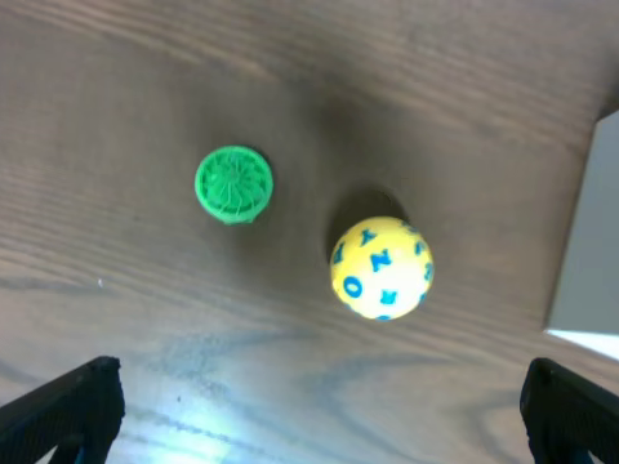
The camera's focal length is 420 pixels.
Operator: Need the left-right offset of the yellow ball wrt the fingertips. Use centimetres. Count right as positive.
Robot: +3.8
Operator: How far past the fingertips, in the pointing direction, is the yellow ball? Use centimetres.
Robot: 14.5
